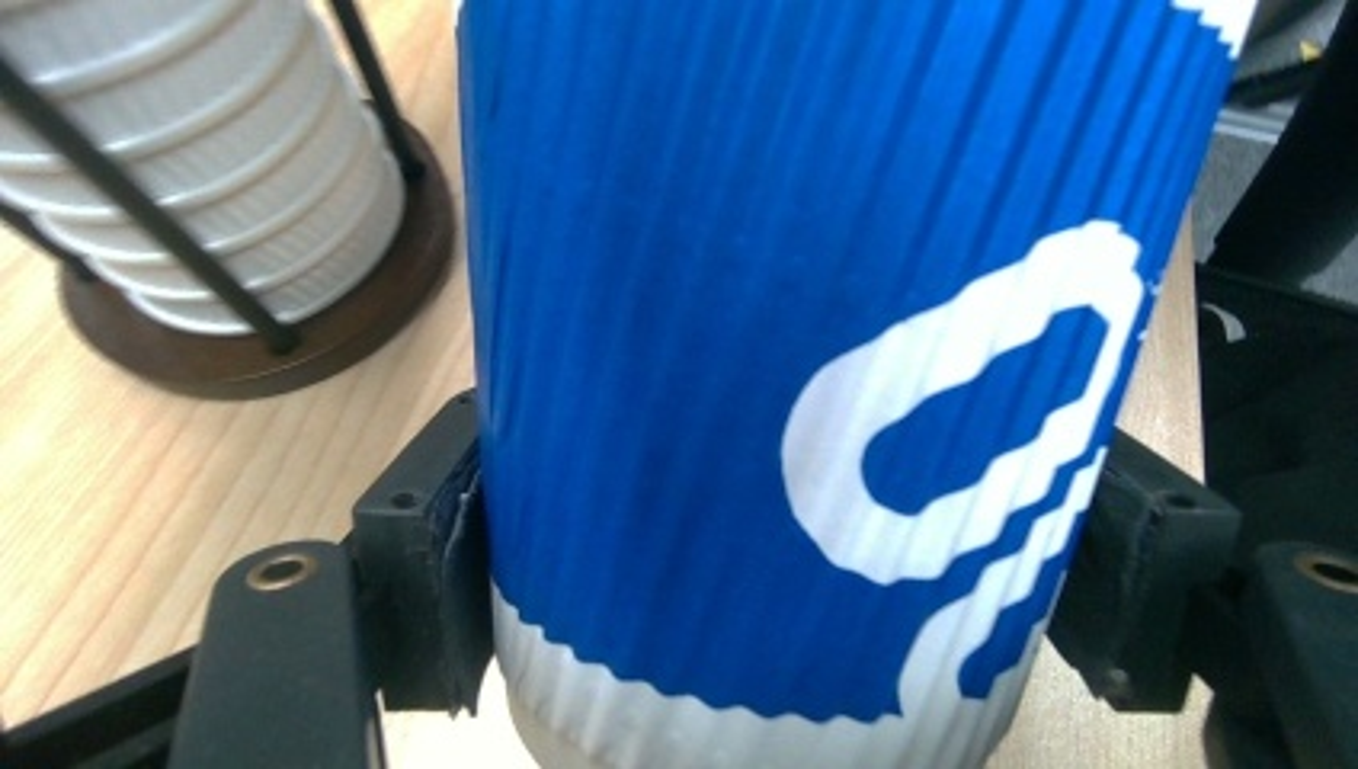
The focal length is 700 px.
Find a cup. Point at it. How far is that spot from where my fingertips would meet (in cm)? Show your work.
Where the fingertips would meet: pixel (739, 430), depth ≈ 11.4 cm
Cup: pixel (827, 203), depth ≈ 4.4 cm
Ahead = object depth - fingertip depth = 4.4 - 11.4 = -7.0 cm
Right of the fingertips ≈ 0.0 cm
Down from the fingertips ≈ -1.9 cm
Straight-line distance = sqrt(ahead^2 + right^2 + down^2) = sqrt((-7.0)^2 + 0.0^2 + (-1.9)^2) = 7.3 cm
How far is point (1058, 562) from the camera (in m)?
0.064
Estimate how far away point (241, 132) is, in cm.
14.1
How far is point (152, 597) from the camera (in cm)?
16.3
